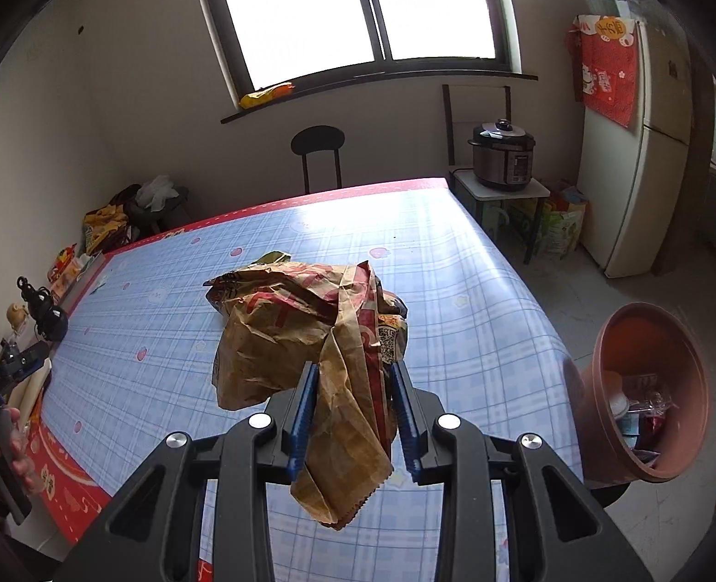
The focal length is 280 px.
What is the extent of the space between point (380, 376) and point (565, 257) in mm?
1647

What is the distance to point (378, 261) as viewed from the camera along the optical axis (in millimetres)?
381

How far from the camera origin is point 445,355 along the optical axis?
258 mm

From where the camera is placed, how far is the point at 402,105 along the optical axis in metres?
1.091

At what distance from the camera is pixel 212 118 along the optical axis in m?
1.039

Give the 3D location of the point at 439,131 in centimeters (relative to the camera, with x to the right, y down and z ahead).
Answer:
(39.9, -77.8, 118.1)

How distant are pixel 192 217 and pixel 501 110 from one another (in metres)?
1.761

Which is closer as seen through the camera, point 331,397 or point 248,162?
point 331,397

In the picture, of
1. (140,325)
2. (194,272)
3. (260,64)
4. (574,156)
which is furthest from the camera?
(574,156)

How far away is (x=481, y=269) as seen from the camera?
30.1cm

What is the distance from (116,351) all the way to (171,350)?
172mm

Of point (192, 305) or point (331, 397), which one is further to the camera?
point (192, 305)

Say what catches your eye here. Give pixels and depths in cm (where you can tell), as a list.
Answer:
- pressure cooker (501, 153): 89.8 cm
- crumpled brown paper bag (285, 338)
- fridge (648, 150)
- brown plastic bin (648, 394)
- blue checked table (468, 321): 27.1 cm

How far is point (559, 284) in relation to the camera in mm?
1152

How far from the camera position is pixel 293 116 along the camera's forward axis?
3.599 ft

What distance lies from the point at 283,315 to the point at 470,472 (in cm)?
10.7

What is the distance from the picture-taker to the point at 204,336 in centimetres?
34.7

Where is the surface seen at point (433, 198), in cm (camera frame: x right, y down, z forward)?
(13.5, -16.5, 47.2)
